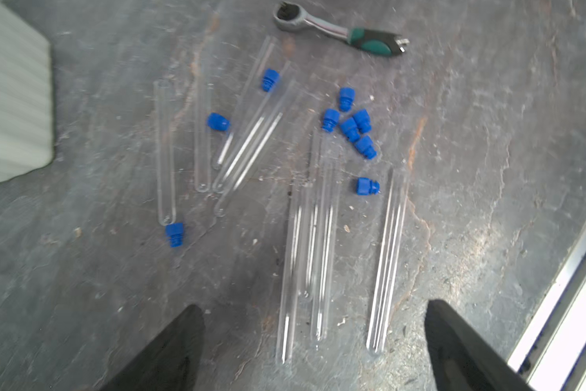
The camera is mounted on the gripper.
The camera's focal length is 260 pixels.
vertical aim offset for the ratchet wrench at pixel <338, 29>, gripper frame:
Up 3.5 in
the ratchet wrench at pixel <338, 29> ahead of fingertips along the gripper's pointing direction:
10.5 in
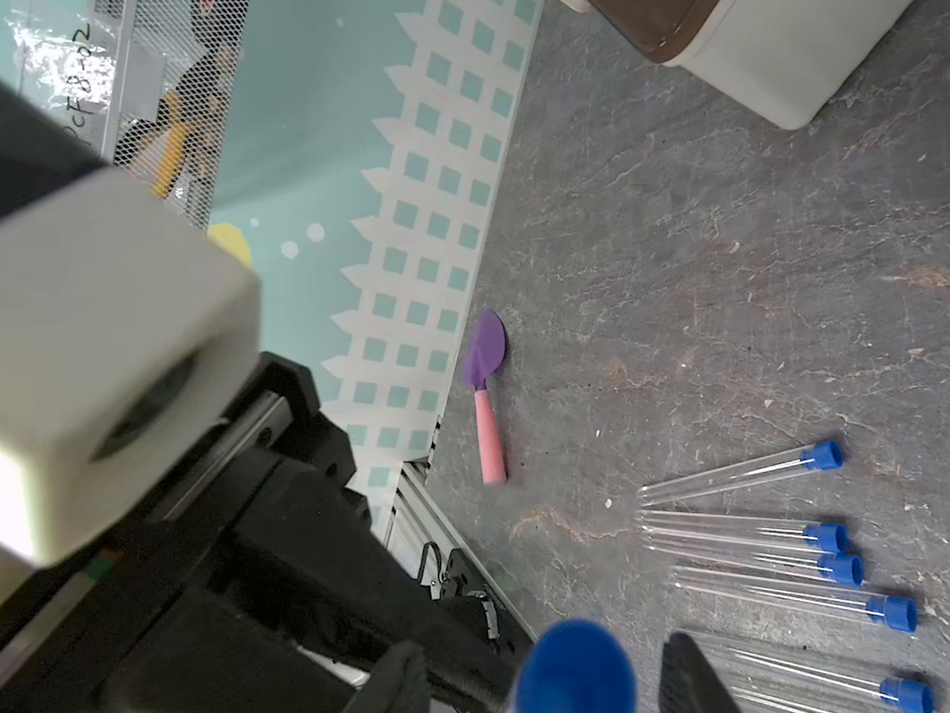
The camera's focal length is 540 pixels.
the test tubes at pixel <721, 473> ahead of fingertips along the gripper's pointing direction:
10.0 in
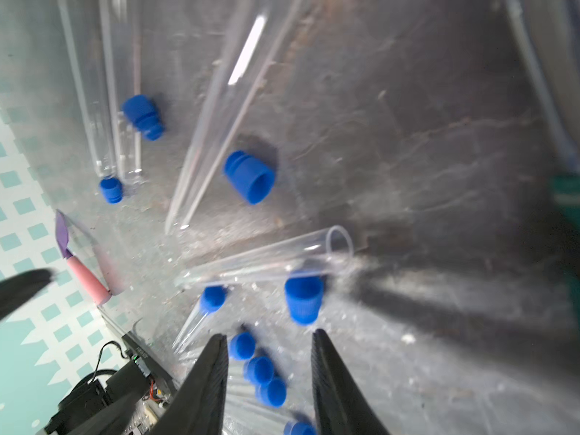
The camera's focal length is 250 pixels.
the open test tube at pixel <263, 263> ahead of fingertips along the gripper's pointing direction:
1.8 in
